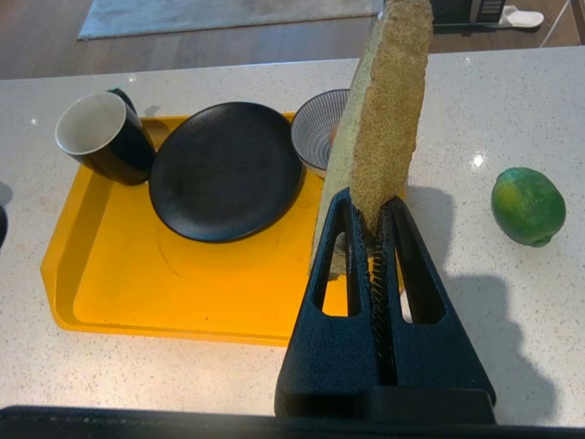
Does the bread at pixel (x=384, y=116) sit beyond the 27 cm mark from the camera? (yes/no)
no
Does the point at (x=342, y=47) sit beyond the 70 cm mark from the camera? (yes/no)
yes
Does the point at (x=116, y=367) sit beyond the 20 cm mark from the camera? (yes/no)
yes
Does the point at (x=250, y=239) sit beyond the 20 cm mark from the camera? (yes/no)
yes
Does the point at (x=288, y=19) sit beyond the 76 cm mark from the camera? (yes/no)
yes
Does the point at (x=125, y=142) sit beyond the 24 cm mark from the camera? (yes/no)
yes
